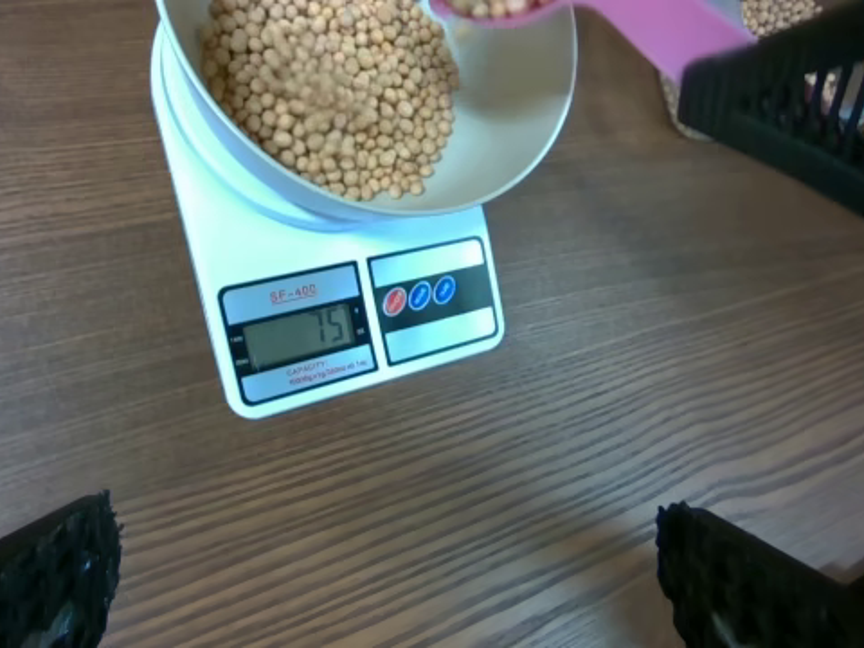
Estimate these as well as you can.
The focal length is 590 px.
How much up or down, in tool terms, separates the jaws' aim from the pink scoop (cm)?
7.5 cm up.
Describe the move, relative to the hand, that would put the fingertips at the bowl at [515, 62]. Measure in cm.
5.2 cm to the right, 6.3 cm up, 22.5 cm forward.
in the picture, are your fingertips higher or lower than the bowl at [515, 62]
Lower.
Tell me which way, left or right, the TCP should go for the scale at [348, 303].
Left.
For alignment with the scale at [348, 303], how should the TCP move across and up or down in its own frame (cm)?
2.7 cm to the left, 4.4 cm down.
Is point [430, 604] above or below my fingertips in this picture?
Below.
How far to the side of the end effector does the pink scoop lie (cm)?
7.9 cm to the right.
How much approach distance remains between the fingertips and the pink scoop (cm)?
Roughly 11.5 cm.
